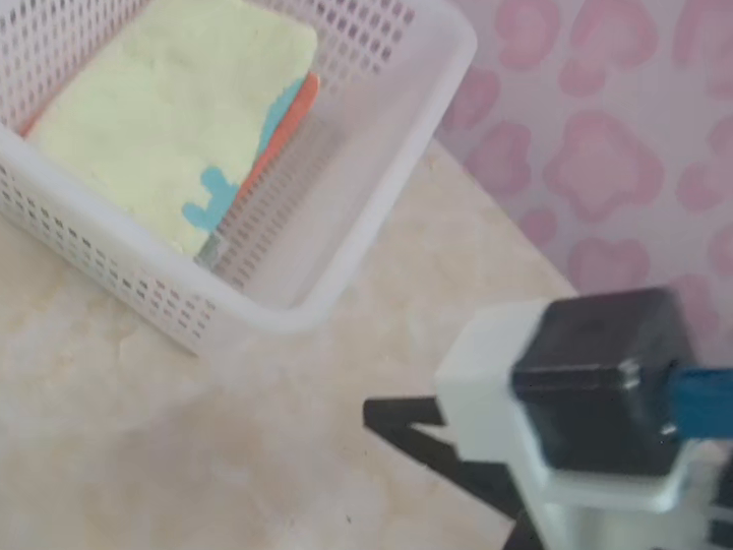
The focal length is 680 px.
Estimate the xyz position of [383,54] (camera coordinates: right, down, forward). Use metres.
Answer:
(0.004, -0.159, 0.614)

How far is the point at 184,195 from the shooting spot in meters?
0.456

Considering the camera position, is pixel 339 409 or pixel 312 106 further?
pixel 312 106

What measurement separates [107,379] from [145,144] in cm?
15.7

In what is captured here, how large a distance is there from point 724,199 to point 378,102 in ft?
0.880

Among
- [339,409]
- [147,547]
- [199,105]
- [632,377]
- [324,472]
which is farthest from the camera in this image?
[199,105]

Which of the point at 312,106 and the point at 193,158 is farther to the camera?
the point at 312,106

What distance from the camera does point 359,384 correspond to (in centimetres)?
49.9

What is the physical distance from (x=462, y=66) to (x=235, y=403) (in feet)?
0.894

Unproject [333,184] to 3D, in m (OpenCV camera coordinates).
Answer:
(-0.030, -0.064, 0.570)

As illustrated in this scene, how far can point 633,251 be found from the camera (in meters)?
0.708

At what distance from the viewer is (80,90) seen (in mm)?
458

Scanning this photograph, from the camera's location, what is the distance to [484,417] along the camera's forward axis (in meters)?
0.184

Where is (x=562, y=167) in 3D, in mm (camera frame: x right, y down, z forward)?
(156, -81, 716)

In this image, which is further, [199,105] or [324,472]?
[199,105]

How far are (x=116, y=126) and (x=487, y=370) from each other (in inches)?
14.20

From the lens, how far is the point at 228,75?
21.41 inches

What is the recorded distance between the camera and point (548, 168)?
0.723 metres

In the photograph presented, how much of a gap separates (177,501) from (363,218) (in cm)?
18.8

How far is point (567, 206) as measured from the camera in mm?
723

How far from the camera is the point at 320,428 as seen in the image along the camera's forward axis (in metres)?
0.463

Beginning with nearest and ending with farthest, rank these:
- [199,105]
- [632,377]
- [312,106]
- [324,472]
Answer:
[632,377], [324,472], [199,105], [312,106]

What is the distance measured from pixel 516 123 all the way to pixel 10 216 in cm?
47.0
